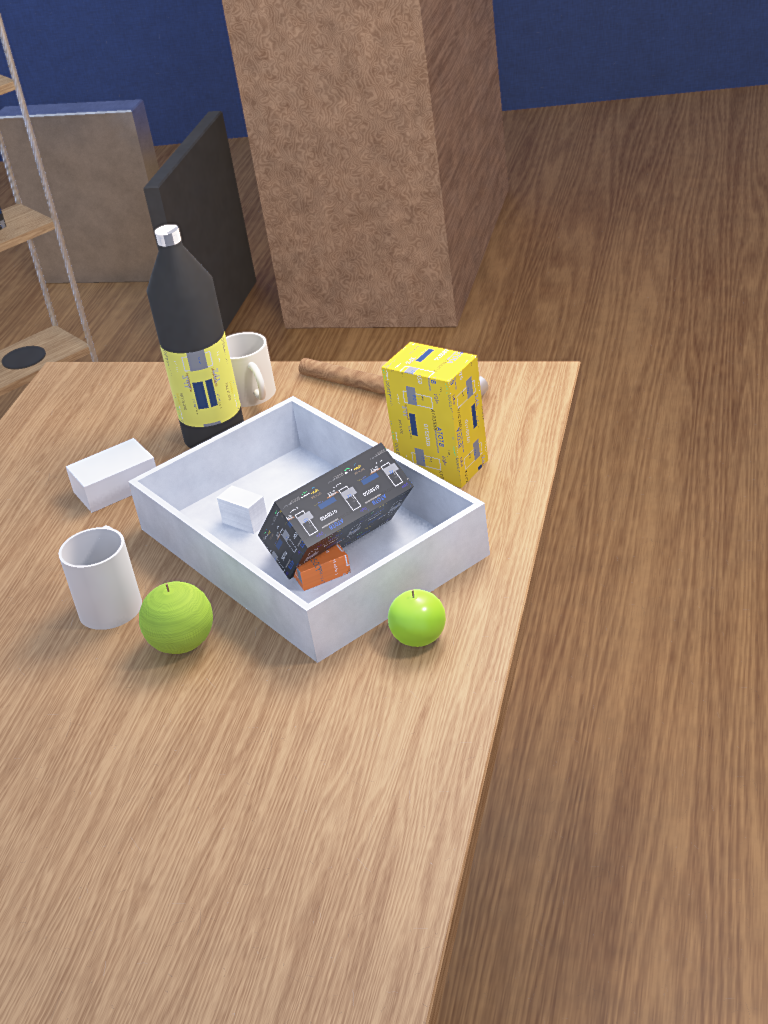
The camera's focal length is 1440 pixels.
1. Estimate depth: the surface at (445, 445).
roughly 5.9 ft
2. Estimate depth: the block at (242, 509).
roughly 5.9 ft
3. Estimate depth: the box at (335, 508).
roughly 5.5 ft
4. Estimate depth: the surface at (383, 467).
roughly 5.6 ft
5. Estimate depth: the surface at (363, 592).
roughly 5.2 ft
